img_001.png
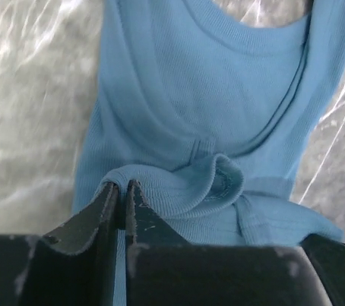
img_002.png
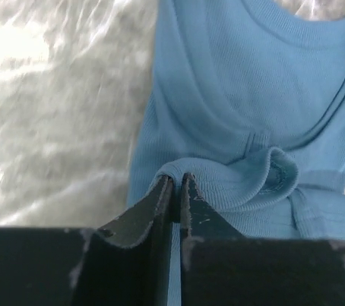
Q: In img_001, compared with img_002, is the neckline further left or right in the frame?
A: left
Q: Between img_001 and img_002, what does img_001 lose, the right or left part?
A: left
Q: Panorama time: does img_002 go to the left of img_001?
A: yes
